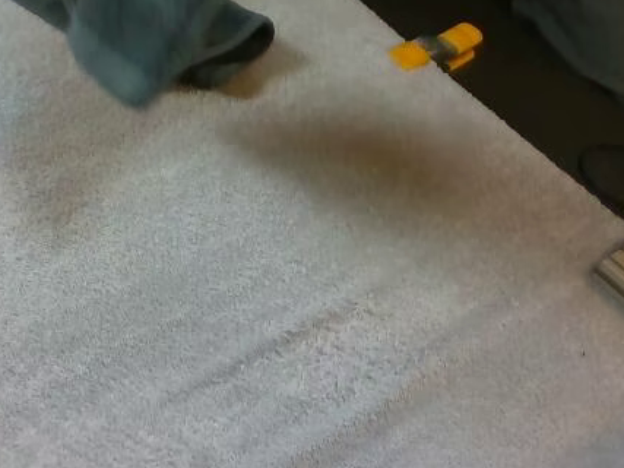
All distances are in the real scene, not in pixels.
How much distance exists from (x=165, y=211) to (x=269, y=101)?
14.8cm

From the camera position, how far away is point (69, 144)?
0.559 m

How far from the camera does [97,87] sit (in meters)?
0.602

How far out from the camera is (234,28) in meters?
0.667

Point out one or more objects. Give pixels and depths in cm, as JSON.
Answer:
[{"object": "orange clip", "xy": [440, 47], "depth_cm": 78.6}]

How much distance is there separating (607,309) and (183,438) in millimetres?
323

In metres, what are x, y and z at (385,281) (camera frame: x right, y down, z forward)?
(0.047, 0.030, 0.568)

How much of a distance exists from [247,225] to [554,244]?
0.767ft

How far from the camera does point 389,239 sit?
0.596m

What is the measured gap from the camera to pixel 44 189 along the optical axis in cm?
52.8

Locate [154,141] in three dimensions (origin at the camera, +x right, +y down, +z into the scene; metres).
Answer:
(-0.104, -0.061, 0.586)

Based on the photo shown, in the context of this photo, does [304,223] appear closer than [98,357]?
No

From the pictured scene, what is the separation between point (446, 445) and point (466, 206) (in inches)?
8.17

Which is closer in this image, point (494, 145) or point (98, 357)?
point (98, 357)

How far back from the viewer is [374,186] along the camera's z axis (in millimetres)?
629

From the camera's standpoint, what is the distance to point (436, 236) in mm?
614

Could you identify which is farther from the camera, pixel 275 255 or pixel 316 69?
pixel 316 69

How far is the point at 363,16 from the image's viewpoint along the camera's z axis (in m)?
0.777
